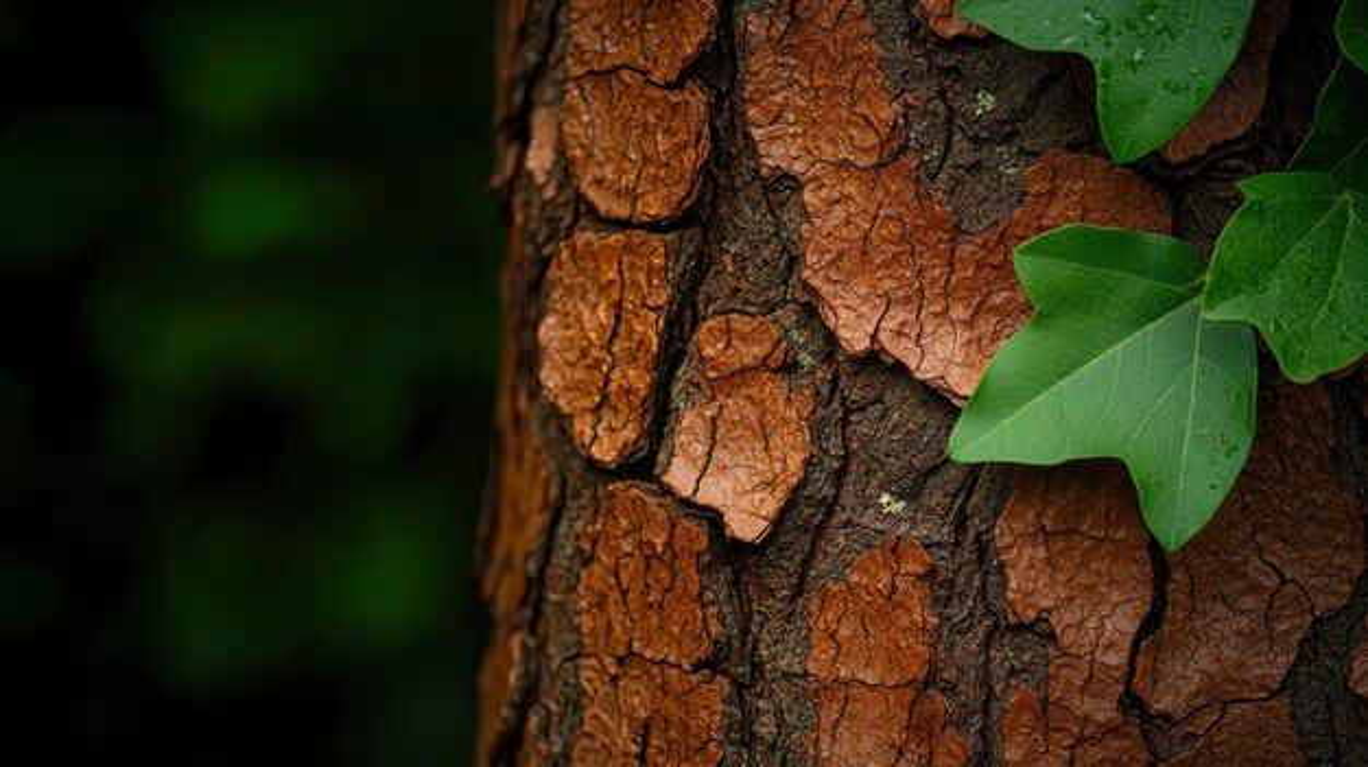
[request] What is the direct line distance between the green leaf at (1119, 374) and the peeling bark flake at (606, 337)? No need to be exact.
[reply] approximately 122 millimetres
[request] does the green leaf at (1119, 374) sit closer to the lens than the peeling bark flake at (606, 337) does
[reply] yes
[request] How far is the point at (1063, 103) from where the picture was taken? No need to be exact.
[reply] approximately 391 millimetres
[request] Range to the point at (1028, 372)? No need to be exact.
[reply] approximately 373 millimetres
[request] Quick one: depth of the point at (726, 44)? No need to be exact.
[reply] approximately 413 millimetres
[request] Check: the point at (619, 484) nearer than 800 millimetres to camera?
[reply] yes
